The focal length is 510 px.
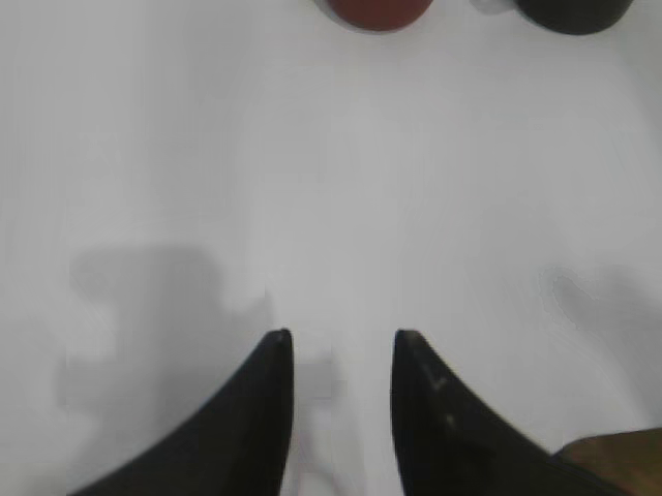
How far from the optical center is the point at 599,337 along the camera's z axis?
0.295 metres

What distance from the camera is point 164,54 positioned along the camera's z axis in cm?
37.1

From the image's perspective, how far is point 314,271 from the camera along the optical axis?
30.6cm

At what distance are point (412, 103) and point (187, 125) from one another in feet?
0.512

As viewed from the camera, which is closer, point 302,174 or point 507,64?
point 302,174

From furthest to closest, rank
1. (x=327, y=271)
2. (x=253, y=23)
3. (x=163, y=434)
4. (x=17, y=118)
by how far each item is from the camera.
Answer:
(x=253, y=23) → (x=17, y=118) → (x=327, y=271) → (x=163, y=434)

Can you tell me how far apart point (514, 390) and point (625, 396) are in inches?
2.39

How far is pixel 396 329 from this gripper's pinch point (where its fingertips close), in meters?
0.178

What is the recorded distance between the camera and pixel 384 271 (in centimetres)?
30.7

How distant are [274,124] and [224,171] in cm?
4.8

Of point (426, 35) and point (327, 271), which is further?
point (426, 35)

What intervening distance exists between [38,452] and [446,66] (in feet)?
1.144

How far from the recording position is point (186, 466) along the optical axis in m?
0.067

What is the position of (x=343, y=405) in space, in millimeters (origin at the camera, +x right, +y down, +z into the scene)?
(7, 94, 275)

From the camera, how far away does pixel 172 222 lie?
0.316 metres

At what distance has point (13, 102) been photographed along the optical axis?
0.349 m

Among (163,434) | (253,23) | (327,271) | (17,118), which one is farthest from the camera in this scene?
(253,23)

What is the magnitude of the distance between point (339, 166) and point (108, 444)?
0.207 metres

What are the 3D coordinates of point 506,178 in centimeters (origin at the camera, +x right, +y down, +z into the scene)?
(11.5, -3.5, 33.7)

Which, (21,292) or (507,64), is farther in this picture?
(507,64)

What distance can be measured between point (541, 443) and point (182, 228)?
0.236 metres

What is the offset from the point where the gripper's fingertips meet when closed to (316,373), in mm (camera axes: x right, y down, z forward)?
(-11, 47, 161)

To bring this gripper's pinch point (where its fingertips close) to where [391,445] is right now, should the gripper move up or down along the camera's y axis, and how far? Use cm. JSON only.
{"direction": "down", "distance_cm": 8.1}

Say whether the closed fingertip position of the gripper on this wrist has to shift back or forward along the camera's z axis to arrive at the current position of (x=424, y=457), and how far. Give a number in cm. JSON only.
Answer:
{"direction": "back", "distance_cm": 3.4}

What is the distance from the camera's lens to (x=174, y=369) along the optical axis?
0.280m

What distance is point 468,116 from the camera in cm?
35.7

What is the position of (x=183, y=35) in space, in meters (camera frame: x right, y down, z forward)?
(-0.109, -0.144, 0.378)
